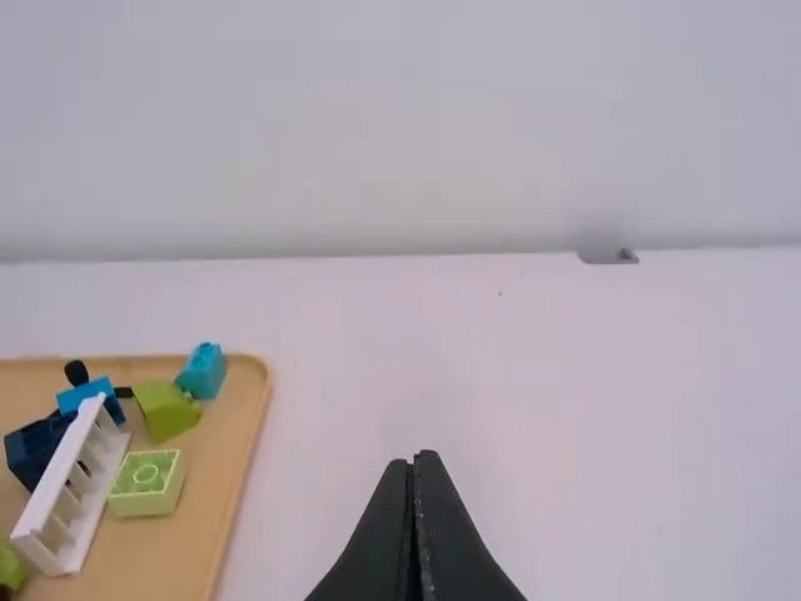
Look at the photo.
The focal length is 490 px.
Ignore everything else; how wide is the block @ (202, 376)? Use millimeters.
31
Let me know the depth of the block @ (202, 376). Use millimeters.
357
